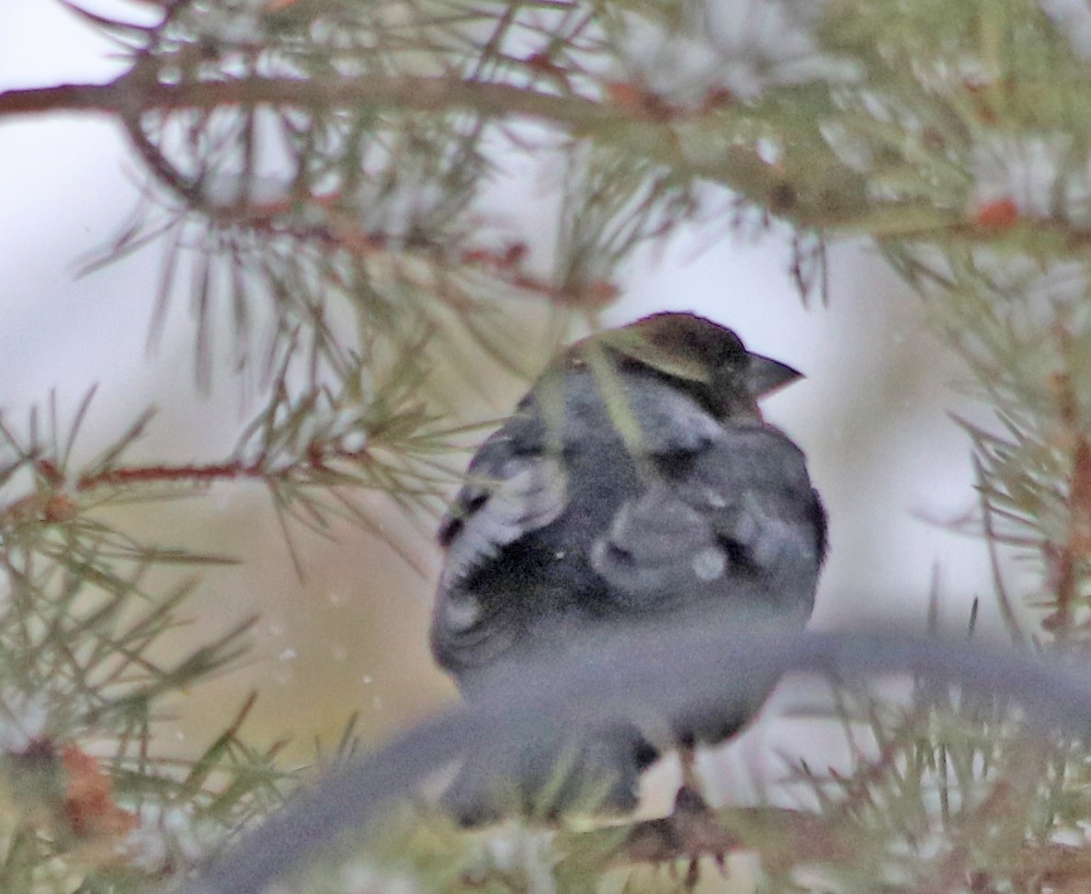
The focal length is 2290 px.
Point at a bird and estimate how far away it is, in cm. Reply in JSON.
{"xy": [626, 521], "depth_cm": 54.9}
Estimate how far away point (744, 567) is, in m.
0.56
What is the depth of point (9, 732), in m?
0.41
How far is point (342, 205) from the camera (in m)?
0.43
